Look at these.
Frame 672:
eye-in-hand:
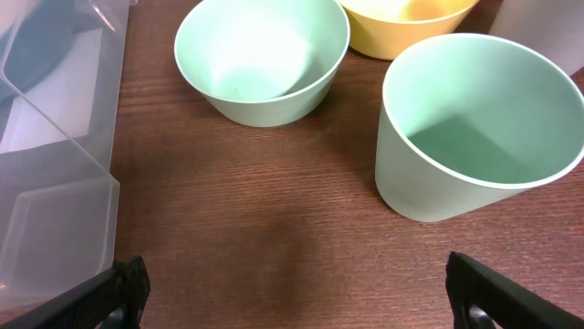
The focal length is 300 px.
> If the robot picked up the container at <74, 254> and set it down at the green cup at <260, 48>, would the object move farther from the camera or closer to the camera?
farther
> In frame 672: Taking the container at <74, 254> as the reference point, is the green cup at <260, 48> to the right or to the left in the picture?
right
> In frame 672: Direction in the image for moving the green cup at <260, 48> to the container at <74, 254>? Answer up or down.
down
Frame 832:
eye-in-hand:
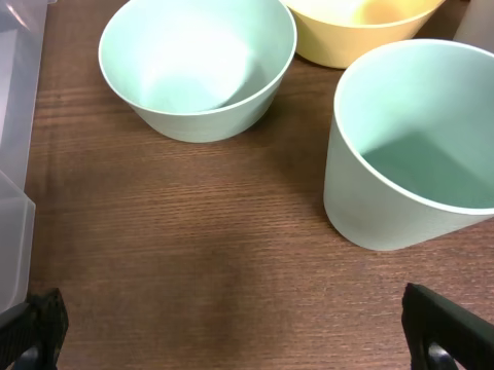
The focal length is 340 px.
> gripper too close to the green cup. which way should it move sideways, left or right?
left
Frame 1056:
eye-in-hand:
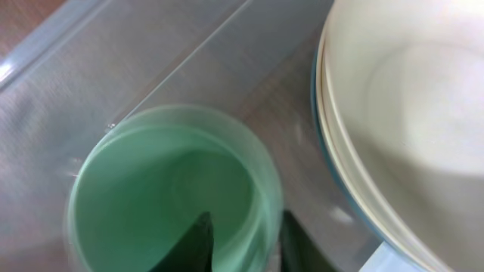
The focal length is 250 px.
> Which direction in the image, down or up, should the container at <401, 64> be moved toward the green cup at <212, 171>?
down
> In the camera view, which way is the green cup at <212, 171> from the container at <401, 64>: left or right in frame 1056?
left
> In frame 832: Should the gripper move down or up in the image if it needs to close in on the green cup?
up
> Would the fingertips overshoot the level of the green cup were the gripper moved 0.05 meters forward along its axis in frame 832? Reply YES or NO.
NO
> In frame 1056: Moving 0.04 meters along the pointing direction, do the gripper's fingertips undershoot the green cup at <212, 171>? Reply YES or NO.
YES
